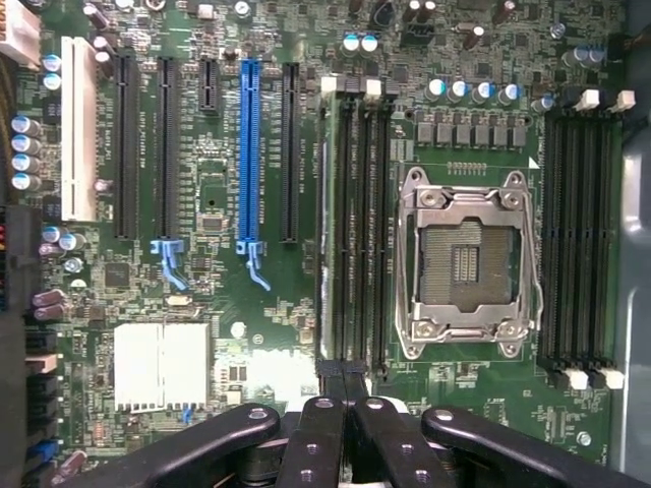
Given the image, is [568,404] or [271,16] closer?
[271,16]

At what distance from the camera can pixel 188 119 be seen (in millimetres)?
206

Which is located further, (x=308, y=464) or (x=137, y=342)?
(x=137, y=342)

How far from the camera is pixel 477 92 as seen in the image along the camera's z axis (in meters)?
0.21

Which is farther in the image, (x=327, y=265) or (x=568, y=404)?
(x=568, y=404)

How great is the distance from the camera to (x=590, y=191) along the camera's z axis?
221mm

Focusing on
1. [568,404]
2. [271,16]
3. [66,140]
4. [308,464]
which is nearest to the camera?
[308,464]

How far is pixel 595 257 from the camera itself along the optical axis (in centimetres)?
22.2

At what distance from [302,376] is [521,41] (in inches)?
8.61

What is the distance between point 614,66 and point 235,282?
24.3 cm

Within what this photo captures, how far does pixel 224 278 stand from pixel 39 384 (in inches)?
4.08

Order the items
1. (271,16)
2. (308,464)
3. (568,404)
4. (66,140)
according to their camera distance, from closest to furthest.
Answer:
(308,464), (66,140), (271,16), (568,404)

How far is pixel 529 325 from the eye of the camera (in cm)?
21.9

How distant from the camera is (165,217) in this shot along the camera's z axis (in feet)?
0.65

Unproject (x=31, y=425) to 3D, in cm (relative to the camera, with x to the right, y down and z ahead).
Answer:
(-14.3, 8.6, 19.3)

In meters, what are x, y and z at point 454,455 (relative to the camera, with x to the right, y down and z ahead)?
(0.031, 0.050, 0.096)

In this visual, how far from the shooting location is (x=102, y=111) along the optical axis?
0.20 m

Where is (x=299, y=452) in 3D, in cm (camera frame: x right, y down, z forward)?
(-0.5, 4.3, 8.3)

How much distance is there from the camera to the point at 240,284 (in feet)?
0.69

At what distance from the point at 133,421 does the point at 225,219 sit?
116 millimetres

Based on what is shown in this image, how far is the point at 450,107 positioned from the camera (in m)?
0.22

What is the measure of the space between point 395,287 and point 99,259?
154 millimetres

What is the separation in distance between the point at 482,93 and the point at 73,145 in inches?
8.10
